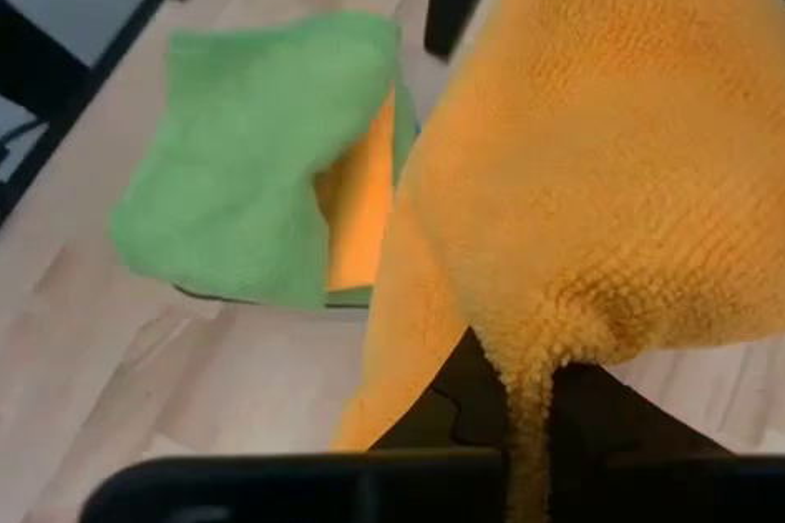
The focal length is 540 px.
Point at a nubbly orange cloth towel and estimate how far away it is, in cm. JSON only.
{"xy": [658, 196], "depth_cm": 8.6}
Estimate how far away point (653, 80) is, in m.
0.097
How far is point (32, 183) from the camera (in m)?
0.423
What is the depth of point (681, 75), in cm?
9.6
